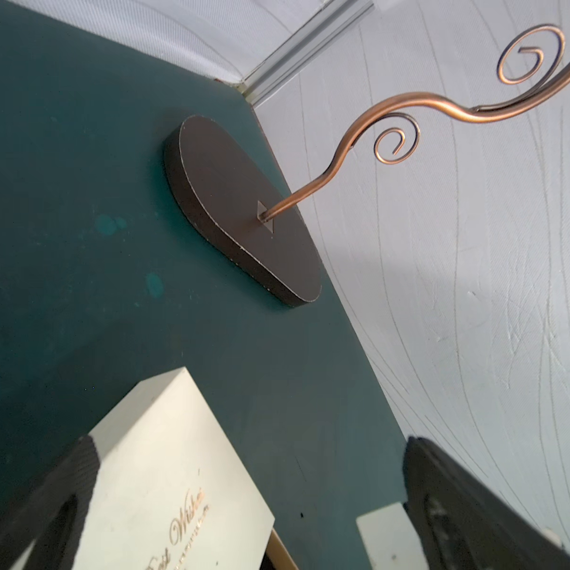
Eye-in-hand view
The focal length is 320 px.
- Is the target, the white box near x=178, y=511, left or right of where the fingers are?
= left
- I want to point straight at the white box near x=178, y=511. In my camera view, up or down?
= down
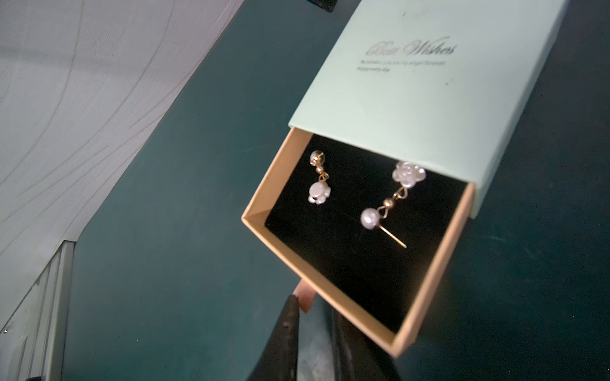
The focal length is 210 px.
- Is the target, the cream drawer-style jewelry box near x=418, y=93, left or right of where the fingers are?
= right
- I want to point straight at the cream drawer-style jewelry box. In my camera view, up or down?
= up
